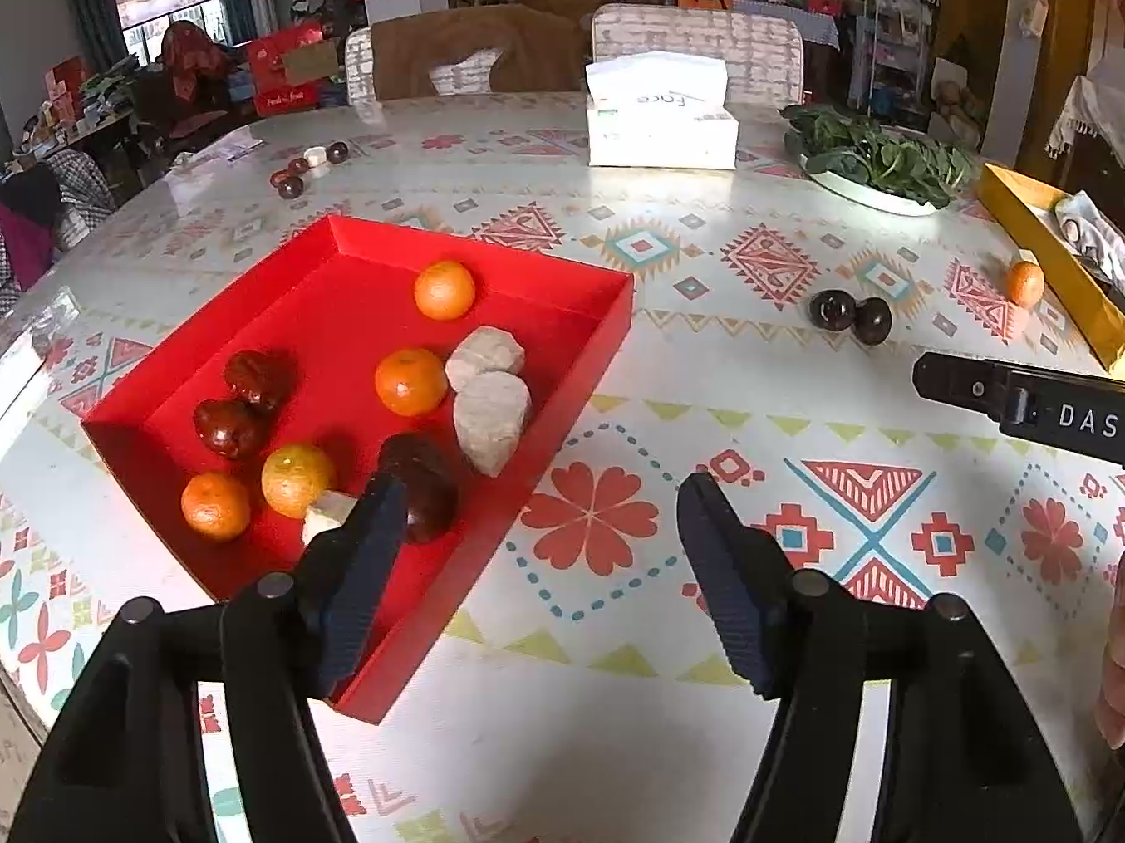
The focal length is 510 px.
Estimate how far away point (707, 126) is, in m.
0.409
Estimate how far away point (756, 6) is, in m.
2.108
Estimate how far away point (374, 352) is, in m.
0.275
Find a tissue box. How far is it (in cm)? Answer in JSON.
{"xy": [626, 134], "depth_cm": 42.0}
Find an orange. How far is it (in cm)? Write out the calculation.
Pixel: (410, 377)
Endpoints: (377, 393), (444, 371)
Size in pixels = √((444 - 377)² + (393 - 371)²) = 71 px
True size ≈ 3.3 cm
Depth = focal length · true size / size in pixels = 510 · 3.3 / 71 = 23.7 cm
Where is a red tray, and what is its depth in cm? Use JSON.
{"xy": [331, 299], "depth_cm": 31.6}
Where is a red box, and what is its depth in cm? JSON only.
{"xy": [276, 96], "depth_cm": 225.9}
